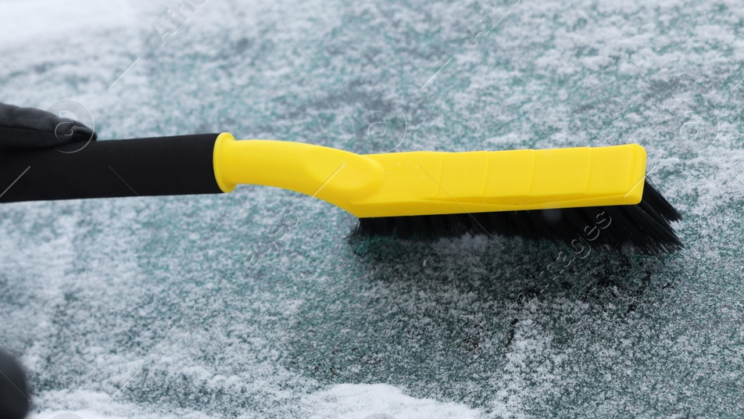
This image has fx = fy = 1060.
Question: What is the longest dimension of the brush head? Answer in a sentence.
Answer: The longest side of the brush head is approximately 16.8cm.

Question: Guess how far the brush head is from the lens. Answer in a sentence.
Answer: The brush head lies at roughly 55.6cm from the camera.

